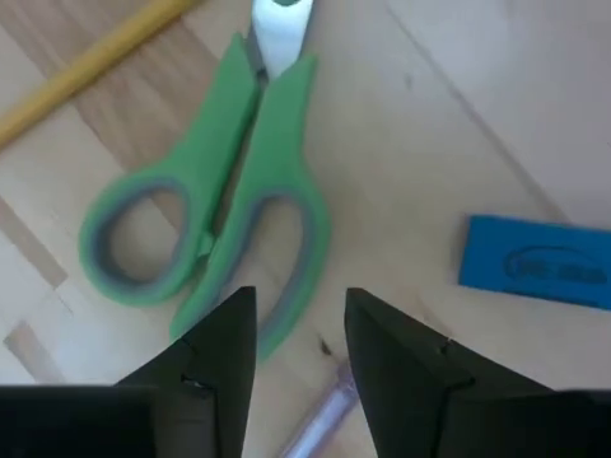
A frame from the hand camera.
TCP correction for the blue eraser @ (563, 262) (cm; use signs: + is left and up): -7, 1
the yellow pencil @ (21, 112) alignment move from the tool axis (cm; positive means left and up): 9, 4
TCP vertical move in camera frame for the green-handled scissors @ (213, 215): up
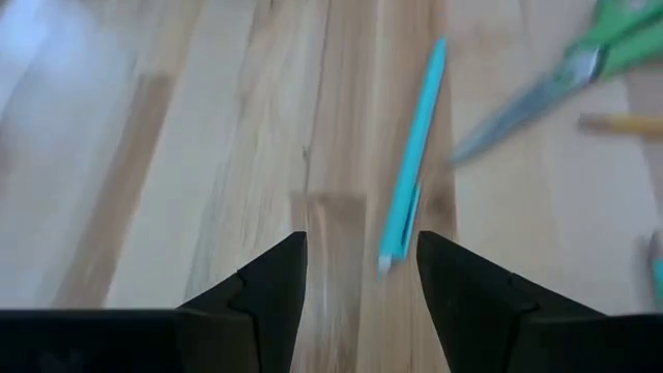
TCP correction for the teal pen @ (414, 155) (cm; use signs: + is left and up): -3, 1
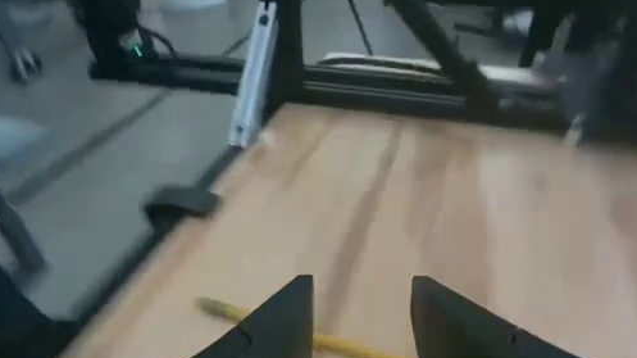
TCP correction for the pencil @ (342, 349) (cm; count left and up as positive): 0, -10
